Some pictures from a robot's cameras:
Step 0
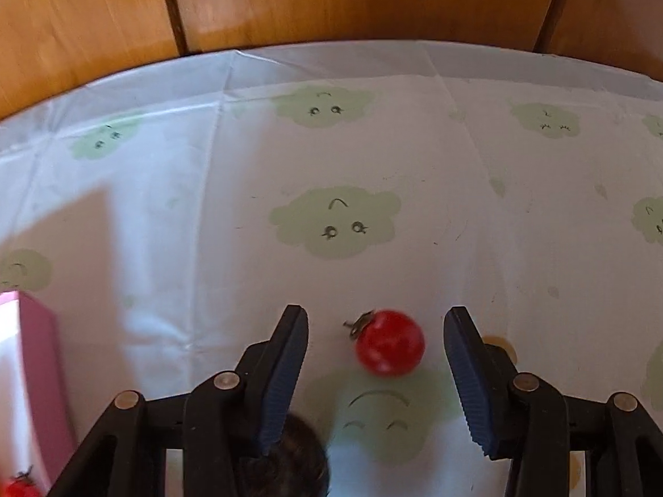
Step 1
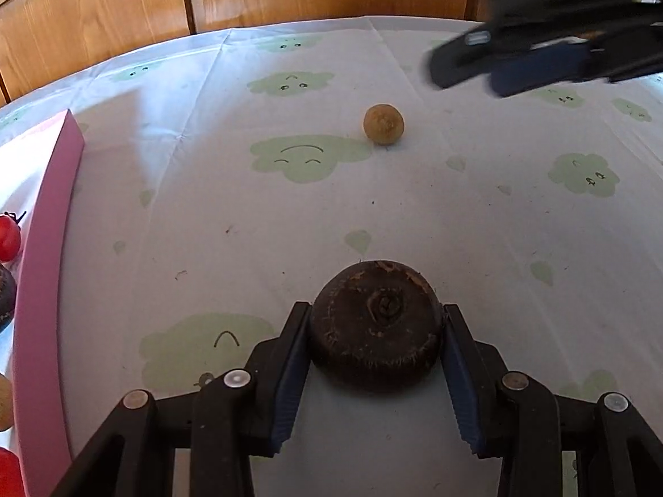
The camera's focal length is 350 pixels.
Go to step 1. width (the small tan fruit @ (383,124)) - 23 mm
